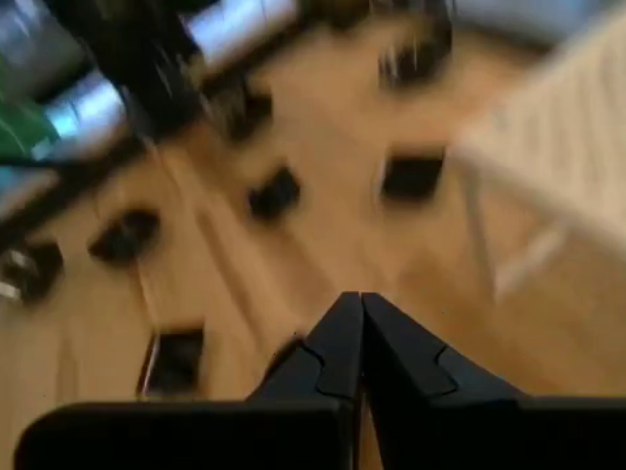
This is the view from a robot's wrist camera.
[INFO] the spot at (483, 18) z distance from camera: 0.487 m
[INFO] depth reading for the spot at (541, 375): 0.266 m
[INFO] camera range to the spot at (317, 162): 0.479 m
[INFO] camera-to-spot at (20, 286) distance: 0.555 m
[INFO] the spot at (573, 336) depth value: 0.271 m
